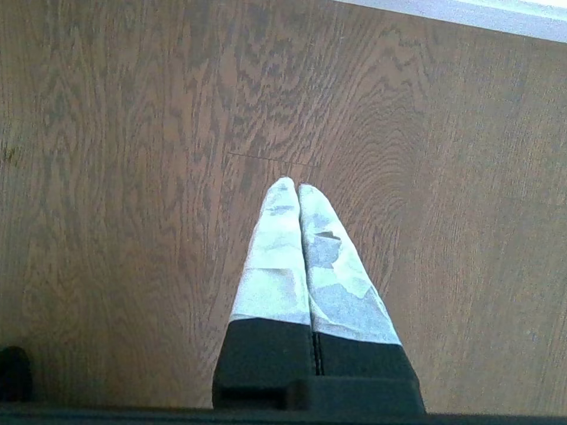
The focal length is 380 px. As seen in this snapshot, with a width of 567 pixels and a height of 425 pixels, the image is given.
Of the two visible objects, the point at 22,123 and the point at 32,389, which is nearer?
the point at 22,123

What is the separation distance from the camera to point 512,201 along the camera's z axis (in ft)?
1.911

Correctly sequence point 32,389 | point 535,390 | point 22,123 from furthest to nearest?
point 535,390 > point 32,389 > point 22,123

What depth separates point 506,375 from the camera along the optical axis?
0.638m

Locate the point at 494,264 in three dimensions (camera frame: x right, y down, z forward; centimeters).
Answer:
(32.2, 8.0, 59.9)

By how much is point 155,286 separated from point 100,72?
0.307 meters

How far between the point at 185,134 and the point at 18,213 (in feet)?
0.859

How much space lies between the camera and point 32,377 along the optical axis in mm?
545

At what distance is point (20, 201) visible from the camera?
507 mm

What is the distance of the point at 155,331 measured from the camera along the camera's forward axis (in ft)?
1.826

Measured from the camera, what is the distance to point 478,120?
1.813 ft

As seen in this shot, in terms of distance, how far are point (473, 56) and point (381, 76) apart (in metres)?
0.130

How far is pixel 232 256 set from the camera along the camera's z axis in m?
0.553

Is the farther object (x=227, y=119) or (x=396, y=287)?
(x=396, y=287)

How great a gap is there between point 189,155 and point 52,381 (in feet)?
1.320

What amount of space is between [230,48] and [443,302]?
0.491m

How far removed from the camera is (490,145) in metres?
0.562

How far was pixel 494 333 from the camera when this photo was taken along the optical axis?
622 millimetres

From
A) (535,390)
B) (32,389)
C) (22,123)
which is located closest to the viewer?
(22,123)

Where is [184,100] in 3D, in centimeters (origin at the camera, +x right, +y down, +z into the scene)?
(-13.5, -15.2, 50.9)

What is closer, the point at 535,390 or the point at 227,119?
the point at 227,119

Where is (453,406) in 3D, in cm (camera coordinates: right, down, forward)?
(27.9, 31.9, 63.5)

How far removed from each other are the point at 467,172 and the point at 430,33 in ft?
0.660
